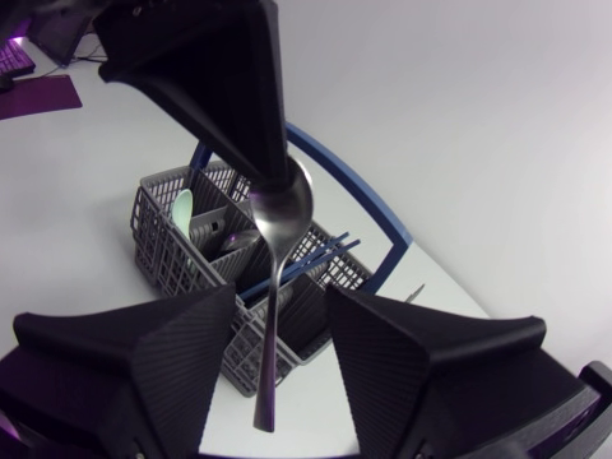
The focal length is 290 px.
1. Which is farther from the spot the photo was taken from, the spoon at (277, 221) or the spot at pixel (375, 52)?
spot at pixel (375, 52)
2. how far away is the spot at pixel (434, 68) from the camera in this shot
I need it in centimetres.
56.3
3. I'd like the distance from the camera to the spot at pixel (163, 267). I need it in centimetres.
25.3
4. need distance the spot at pixel (403, 217) to the spoon at (277, 221)
I need it in centimetres.
65.6
5. What is the distance between the camera and the spot at pixel (227, 89), in centimetres?
8.4
